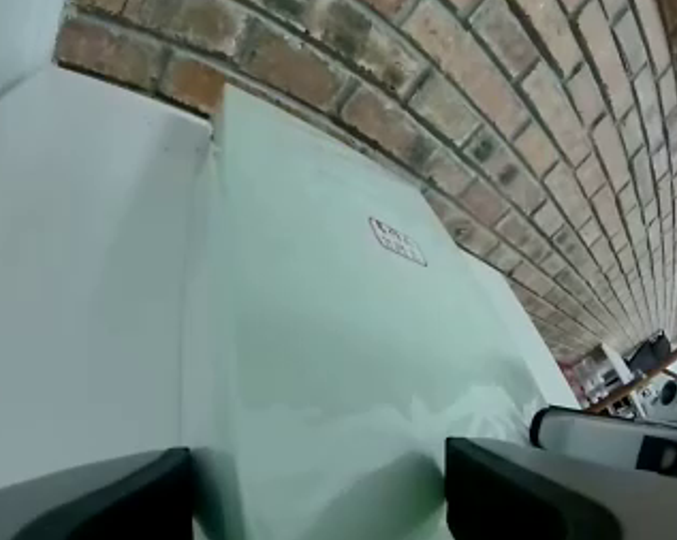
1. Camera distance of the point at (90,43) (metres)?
0.215 metres.
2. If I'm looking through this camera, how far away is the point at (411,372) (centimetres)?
12.1 centimetres.
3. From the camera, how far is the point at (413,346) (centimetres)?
12.9 centimetres.
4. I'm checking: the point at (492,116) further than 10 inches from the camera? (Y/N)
Y.
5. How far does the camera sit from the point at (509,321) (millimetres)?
489 millimetres.
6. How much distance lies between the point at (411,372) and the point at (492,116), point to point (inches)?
16.0 inches.
